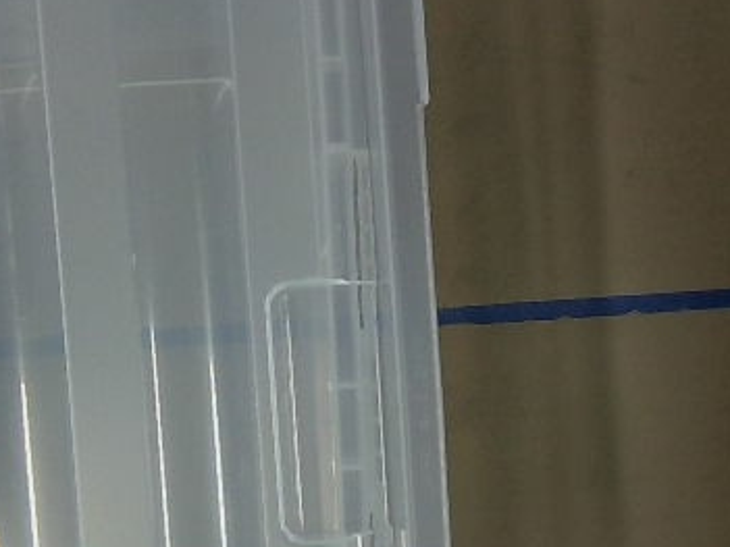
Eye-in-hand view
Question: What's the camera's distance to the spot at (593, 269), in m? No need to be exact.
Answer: Looks like 0.50 m.

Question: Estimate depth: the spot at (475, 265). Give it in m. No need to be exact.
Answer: Depth: 0.50 m.

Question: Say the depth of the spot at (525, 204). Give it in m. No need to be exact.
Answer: About 0.50 m.

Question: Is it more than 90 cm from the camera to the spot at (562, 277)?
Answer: No.

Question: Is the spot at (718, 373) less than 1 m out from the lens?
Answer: Yes.

